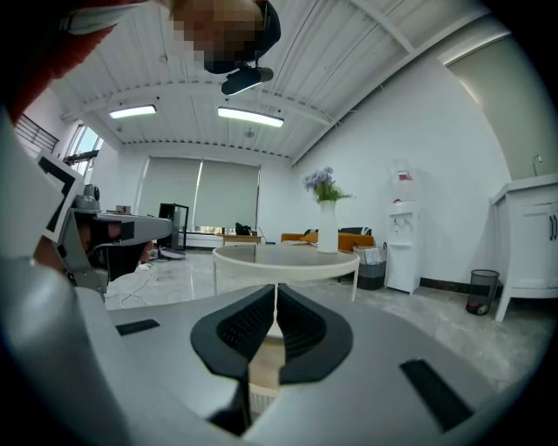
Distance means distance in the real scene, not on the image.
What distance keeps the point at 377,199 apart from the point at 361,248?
0.807m

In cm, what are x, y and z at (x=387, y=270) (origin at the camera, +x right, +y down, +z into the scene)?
(107.2, 48.7, 103.9)

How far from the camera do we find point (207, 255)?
249.2cm

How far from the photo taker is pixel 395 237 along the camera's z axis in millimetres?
1016

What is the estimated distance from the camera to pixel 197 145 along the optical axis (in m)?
3.049

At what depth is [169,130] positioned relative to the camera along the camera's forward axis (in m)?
2.297

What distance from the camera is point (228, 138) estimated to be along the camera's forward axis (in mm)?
2926

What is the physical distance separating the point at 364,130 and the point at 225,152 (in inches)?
132.37

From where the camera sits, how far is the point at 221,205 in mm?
3436

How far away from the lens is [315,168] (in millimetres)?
2914

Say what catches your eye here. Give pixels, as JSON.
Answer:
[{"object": "water dispenser", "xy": [402, 240]}, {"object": "round table", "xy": [285, 257]}]

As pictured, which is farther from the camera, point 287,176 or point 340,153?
point 287,176

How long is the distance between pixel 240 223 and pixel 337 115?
11.069 ft

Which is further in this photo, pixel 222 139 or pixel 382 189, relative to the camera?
pixel 222 139

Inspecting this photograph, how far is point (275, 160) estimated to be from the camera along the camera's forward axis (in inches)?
148.41

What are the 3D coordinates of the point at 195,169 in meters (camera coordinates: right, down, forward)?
(-2.334, -1.460, 3.219)

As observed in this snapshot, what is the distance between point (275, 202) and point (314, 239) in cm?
185.8

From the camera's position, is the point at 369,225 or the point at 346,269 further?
the point at 369,225
